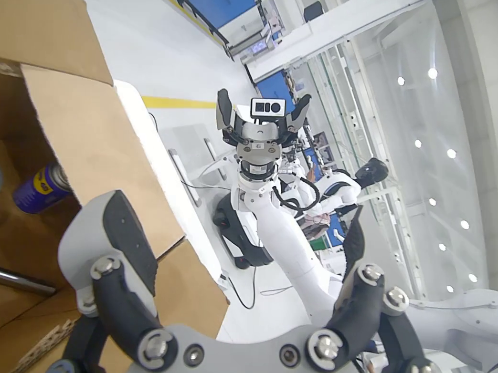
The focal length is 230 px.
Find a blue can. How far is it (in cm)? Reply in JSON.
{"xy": [39, 184], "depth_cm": 25.8}
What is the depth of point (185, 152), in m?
1.89
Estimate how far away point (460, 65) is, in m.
5.75
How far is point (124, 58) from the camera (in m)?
1.63
